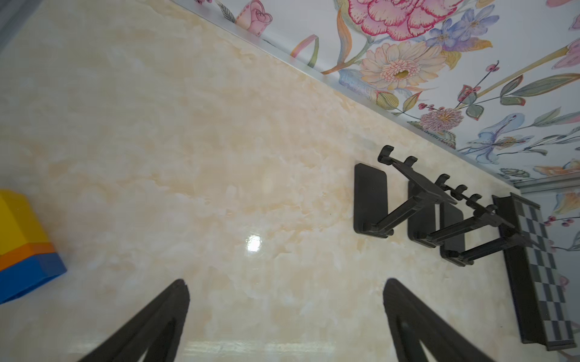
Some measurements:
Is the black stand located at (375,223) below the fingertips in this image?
no
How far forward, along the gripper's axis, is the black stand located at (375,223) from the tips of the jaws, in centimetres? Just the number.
20.9
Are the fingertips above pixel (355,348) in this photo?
yes
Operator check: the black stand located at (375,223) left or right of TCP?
right
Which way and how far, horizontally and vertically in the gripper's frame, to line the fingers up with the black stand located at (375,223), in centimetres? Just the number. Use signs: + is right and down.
14.8, 13.1
